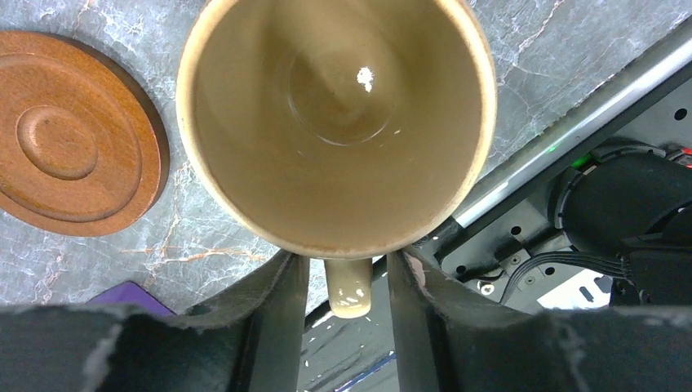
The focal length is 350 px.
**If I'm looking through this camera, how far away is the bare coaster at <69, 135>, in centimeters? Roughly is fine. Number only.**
19

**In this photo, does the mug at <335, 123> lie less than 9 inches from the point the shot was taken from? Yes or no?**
yes

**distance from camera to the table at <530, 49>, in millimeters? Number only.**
177

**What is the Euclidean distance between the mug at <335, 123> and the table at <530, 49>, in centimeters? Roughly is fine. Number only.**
11

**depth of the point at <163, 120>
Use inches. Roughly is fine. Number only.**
7

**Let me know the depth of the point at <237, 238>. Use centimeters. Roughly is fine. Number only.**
22

